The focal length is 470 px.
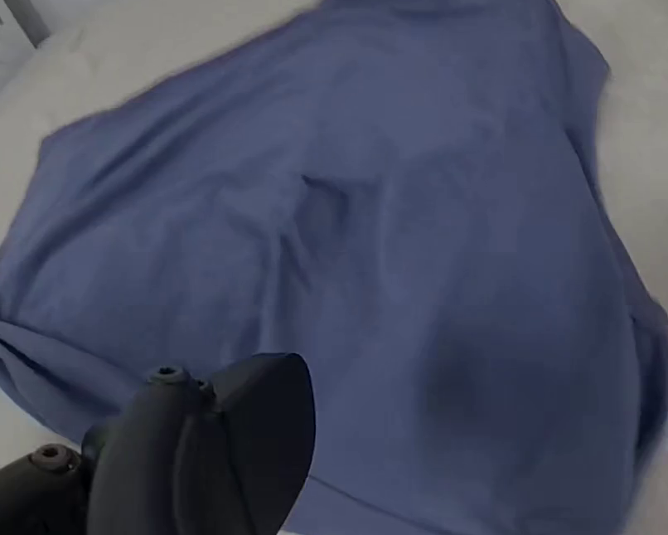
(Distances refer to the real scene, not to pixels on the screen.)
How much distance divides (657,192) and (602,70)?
0.309 feet

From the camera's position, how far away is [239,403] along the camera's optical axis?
86 mm

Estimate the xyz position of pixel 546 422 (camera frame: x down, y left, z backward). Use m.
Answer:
(0.064, -0.076, -0.167)

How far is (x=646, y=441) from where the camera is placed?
0.156 meters

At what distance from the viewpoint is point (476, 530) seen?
0.162 m

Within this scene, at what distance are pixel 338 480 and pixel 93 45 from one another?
991 mm

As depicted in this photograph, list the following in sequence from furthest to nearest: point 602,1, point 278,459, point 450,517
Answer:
point 602,1
point 450,517
point 278,459

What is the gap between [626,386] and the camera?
0.153m

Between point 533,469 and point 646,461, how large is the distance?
0.047 metres

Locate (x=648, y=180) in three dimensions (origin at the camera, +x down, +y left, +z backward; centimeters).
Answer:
(-3.9, -15.9, -19.9)

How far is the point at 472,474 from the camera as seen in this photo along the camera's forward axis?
173 millimetres

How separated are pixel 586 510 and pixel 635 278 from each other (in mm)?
102

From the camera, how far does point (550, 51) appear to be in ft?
0.788

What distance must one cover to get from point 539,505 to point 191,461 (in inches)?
5.56

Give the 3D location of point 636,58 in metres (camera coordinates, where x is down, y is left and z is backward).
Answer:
(-0.130, -0.190, -0.234)

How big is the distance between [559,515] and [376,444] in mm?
79

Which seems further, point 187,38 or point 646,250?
point 187,38

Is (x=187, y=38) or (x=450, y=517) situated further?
(x=187, y=38)

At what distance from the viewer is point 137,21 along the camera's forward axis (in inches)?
31.75

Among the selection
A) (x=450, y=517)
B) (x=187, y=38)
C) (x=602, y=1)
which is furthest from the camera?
(x=187, y=38)

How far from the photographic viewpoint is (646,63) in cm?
22.9

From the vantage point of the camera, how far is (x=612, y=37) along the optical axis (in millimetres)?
252

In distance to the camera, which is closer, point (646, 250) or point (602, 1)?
point (646, 250)
